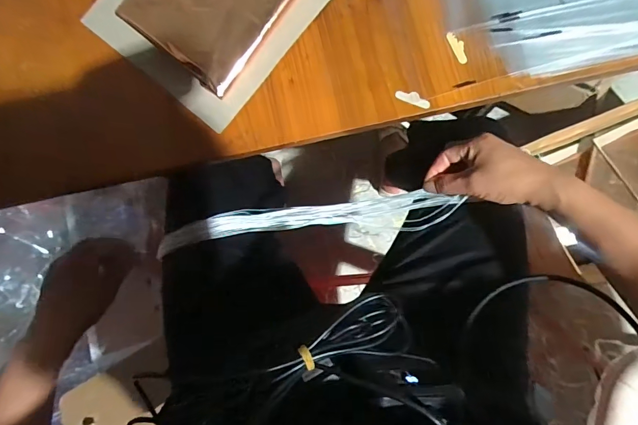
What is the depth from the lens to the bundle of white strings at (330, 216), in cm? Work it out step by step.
Edges: (157, 249), (467, 197)
True size parallel to the image plane ≈ 42.0 cm
Size in pixels = √((467 − 157)² + (249 − 197)²) = 314 px
Focal length ≈ 390 px
Distance from the camera = focal length × true size / size in pixels = 390 × 42.0 / 314 = 52.2 cm
